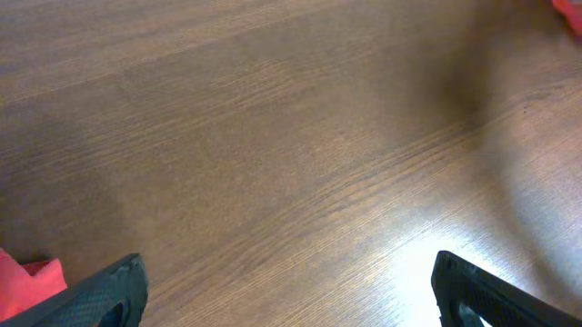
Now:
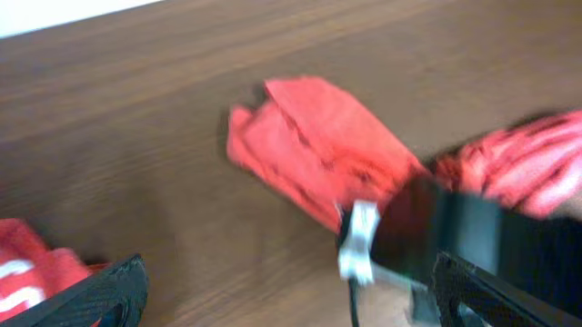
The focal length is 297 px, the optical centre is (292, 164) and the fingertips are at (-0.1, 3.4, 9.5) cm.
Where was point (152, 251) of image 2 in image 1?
[102, 243]
